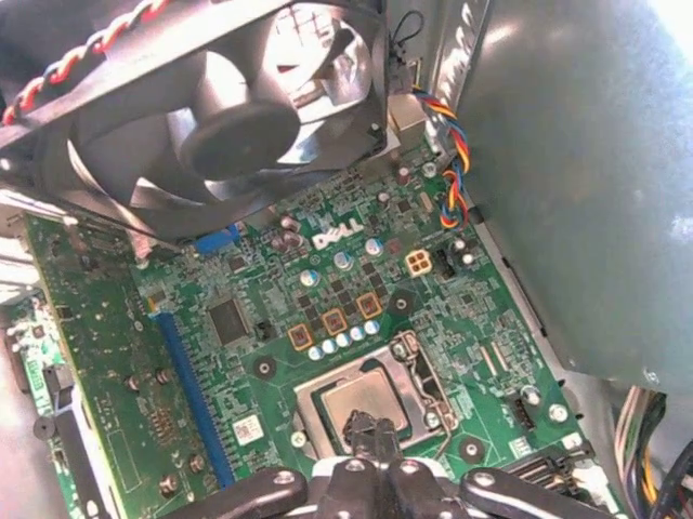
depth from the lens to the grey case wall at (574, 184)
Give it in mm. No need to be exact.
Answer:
131 millimetres.
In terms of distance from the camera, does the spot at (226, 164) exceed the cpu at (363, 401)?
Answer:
Nope.
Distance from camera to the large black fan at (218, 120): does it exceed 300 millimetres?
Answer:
Nope.
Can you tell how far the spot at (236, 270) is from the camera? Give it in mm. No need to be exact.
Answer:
226 millimetres.
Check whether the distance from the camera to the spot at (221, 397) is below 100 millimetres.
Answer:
Nope.
